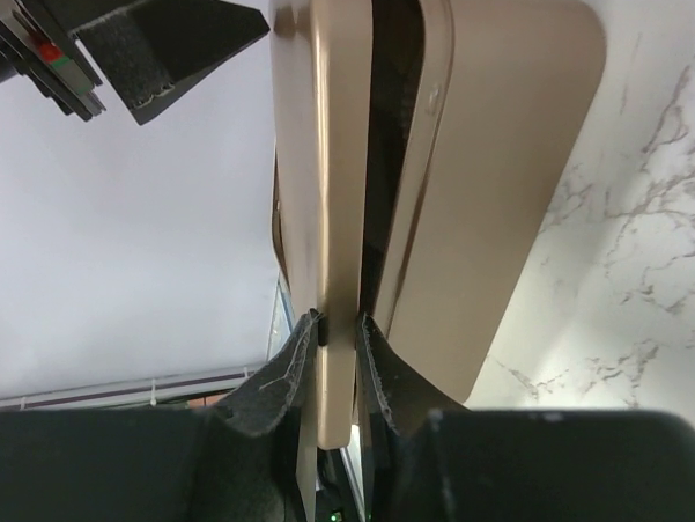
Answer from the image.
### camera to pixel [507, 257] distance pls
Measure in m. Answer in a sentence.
The camera is separated from pixel [507, 257] by 0.17 m.

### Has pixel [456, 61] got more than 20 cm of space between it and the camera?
no

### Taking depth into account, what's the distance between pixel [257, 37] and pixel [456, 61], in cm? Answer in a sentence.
The 3D distance between pixel [257, 37] and pixel [456, 61] comes to 14 cm.

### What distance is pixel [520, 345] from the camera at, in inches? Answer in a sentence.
The z-distance from the camera to pixel [520, 345] is 7 in.

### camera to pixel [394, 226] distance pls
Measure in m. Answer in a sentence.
Pixel [394, 226] is at a depth of 0.15 m.

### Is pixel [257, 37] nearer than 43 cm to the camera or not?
yes

